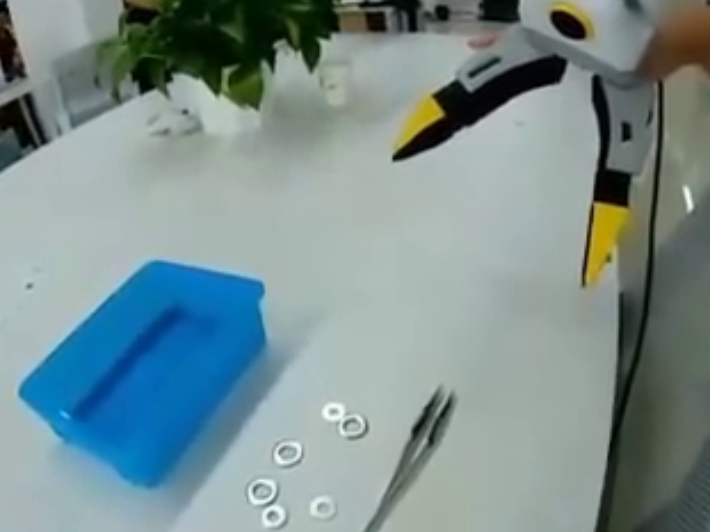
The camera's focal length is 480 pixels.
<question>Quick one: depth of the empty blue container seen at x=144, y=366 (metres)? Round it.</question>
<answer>roughly 0.36 m</answer>
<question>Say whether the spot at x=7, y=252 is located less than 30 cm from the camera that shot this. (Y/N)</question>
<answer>N</answer>
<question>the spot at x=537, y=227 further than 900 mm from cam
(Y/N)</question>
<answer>N</answer>
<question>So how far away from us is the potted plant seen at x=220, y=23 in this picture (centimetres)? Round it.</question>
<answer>roughly 61 cm</answer>
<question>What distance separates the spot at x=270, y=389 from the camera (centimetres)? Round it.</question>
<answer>roughly 34 cm</answer>
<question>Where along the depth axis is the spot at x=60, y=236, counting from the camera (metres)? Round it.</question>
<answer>roughly 0.57 m</answer>
